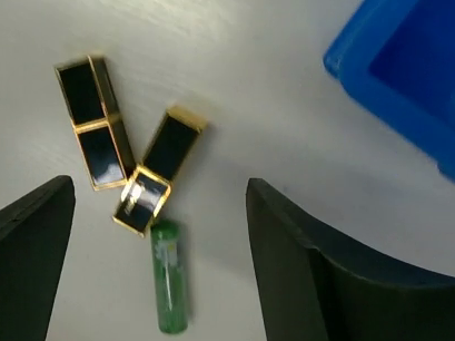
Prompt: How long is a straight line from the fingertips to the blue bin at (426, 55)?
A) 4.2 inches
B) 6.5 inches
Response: B)

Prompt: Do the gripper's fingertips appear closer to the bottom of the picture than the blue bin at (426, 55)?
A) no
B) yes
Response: B)

